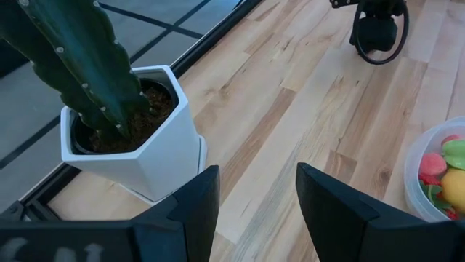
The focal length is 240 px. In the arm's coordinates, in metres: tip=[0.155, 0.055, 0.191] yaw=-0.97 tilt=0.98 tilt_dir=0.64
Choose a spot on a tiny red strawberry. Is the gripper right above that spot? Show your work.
Tiny red strawberry: pixel (430, 179)
Spot straight below the gripper: (255, 253)
Offset right in the image ≈ 0.217 m
Offset up in the image ≈ 0.073 m
Image right, in the arm's axes = (cos(yaw), sin(yaw)) = (cos(-0.97), sin(-0.97)) = (0.565, -0.825)
Image up, in the arm's axes = (-sin(yaw), cos(yaw)) = (0.825, 0.565)
Move = offset right × image right + offset up × image up = 0.217 × (0.565, -0.825) + 0.073 × (0.825, 0.565) = (0.183, -0.138) m
Goal = tip + move = (0.155, 0.055) + (0.183, -0.138) = (0.338, -0.083) m
Distance to move = √(0.183² + (-0.138)²) = 0.229 m
Lined up (within 0.02 m)? 0.229 ≥ 0.02, so no
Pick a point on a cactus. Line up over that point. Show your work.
Cactus: pixel (71, 21)
Spot straight below the gripper: (255, 253)
Offset right in the image ≈ -0.121 m
Offset up in the image ≈ 0.106 m
Image right, in the arm's axes = (cos(yaw), sin(yaw)) = (cos(-0.97), sin(-0.97)) = (0.565, -0.825)
Image up, in the arm's axes = (-sin(yaw), cos(yaw)) = (0.825, 0.565)
Move = offset right × image right + offset up × image up = -0.121 × (0.565, -0.825) + 0.106 × (0.825, 0.565) = (0.019, 0.160) m
Goal = tip + move = (0.155, 0.055) + (0.019, 0.160) = (0.174, 0.215) m
Distance to move = √(0.019² + 0.160²) = 0.161 m
Lined up before moving (within 0.02 m)? 0.161 ≥ 0.02, so no
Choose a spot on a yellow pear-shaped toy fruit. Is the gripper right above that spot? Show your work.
Yellow pear-shaped toy fruit: pixel (453, 181)
Spot straight below the gripper: (255, 253)
Offset right in the image ≈ 0.238 m
Offset up in the image ≈ 0.067 m
Image right, in the arm's axes = (cos(yaw), sin(yaw)) = (cos(-0.97), sin(-0.97)) = (0.565, -0.825)
Image up, in the arm's axes = (-sin(yaw), cos(yaw)) = (0.825, 0.565)
Move = offset right × image right + offset up × image up = 0.238 × (0.565, -0.825) + 0.067 × (0.825, 0.565) = (0.190, -0.158) m
Goal = tip + move = (0.155, 0.055) + (0.190, -0.158) = (0.345, -0.103) m
Distance to move = √(0.190² + (-0.158)²) = 0.247 m
Lined up (within 0.02 m)? 0.247 ≥ 0.02, so no
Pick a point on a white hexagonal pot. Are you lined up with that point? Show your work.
White hexagonal pot: pixel (152, 169)
Spot straight below the gripper: (255, 253)
Offset right in the image ≈ -0.104 m
Offset up in the image ≈ 0.063 m
Image right, in the arm's axes = (cos(yaw), sin(yaw)) = (cos(-0.97), sin(-0.97)) = (0.565, -0.825)
Image up, in the arm's axes = (-sin(yaw), cos(yaw)) = (0.825, 0.565)
Move = offset right × image right + offset up × image up = -0.104 × (0.565, -0.825) + 0.063 × (0.825, 0.565) = (-0.007, 0.121) m
Goal = tip + move = (0.155, 0.055) + (-0.007, 0.121) = (0.148, 0.176) m
Distance to move = √((-0.007)² + 0.121²) = 0.121 m
Lined up (within 0.02 m)? 0.121 ≥ 0.02, so no
